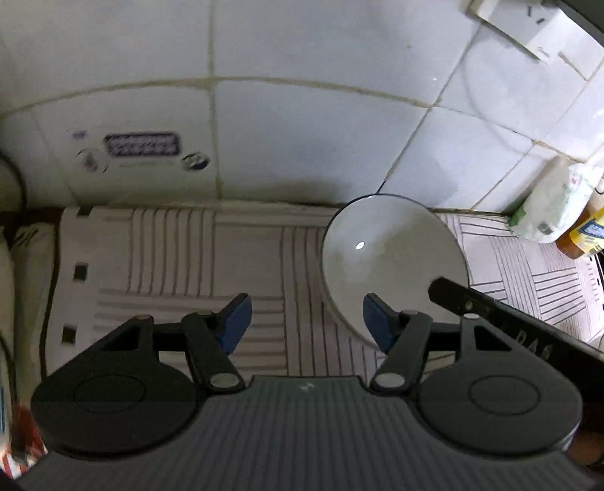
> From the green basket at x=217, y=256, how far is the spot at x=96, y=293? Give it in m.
I can't find the green basket in this picture.
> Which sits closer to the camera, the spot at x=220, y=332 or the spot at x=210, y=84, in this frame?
Looks like the spot at x=220, y=332.
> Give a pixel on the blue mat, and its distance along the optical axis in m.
This photo doesn't show any blue mat.
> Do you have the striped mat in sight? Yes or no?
yes
